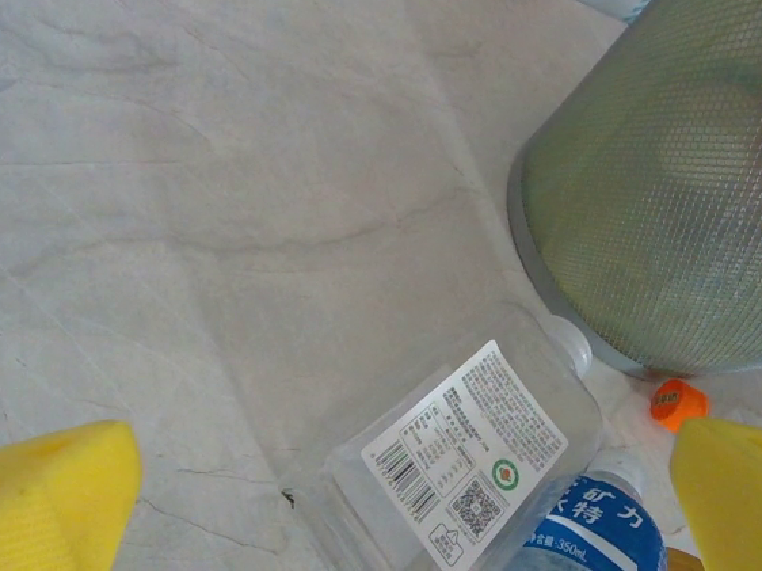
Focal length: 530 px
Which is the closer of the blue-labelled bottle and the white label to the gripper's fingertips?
The white label.
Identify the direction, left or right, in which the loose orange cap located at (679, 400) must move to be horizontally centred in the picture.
Left.
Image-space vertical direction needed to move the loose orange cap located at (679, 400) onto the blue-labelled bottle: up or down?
Down.
